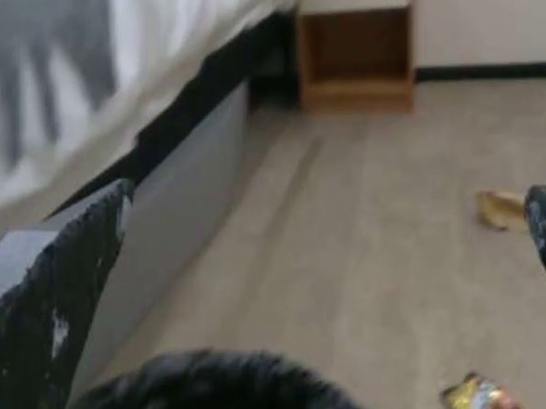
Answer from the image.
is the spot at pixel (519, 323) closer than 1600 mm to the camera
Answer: Yes.
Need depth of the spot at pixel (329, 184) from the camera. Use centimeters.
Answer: 118.8
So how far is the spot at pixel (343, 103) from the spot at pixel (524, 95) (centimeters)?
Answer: 62.4
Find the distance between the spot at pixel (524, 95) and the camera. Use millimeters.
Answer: 1515
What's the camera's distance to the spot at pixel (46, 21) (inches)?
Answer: 21.0
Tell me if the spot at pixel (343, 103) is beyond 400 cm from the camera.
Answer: No.
